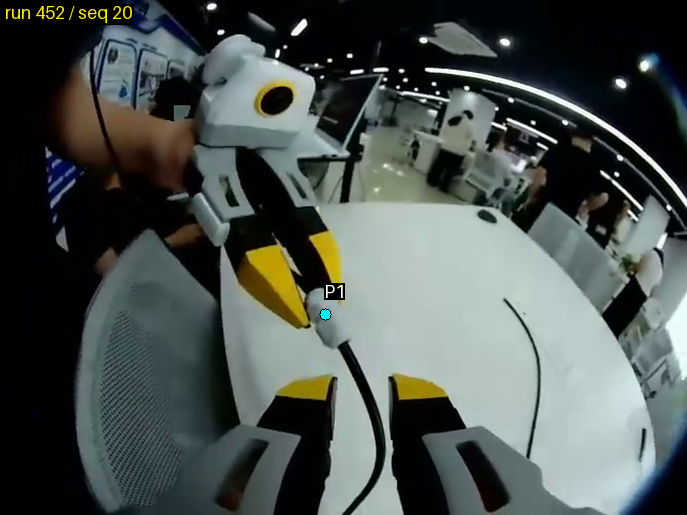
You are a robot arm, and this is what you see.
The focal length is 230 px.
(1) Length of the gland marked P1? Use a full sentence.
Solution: Along its longest axis, the gland marked P1 measures 0.033 m.
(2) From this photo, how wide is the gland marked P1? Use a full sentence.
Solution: A grasp on the gland marked P1 requires a jaw opening of about 0.017 m.
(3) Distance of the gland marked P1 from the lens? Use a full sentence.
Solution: The gland marked P1 has a depth from the camera of 0.113 m.
